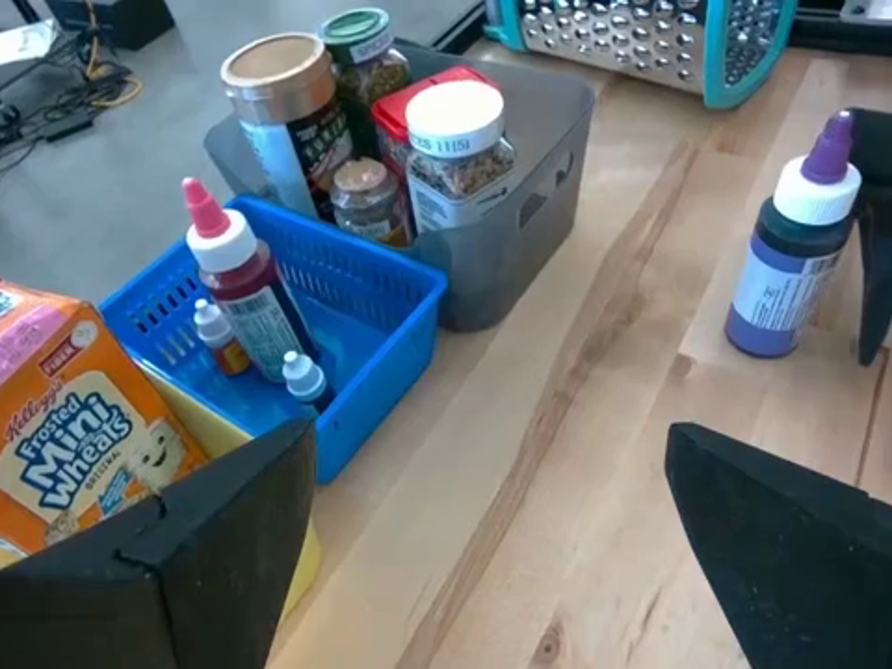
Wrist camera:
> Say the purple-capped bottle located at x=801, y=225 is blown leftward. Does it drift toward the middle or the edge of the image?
The middle
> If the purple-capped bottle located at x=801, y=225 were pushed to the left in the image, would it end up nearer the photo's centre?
Yes
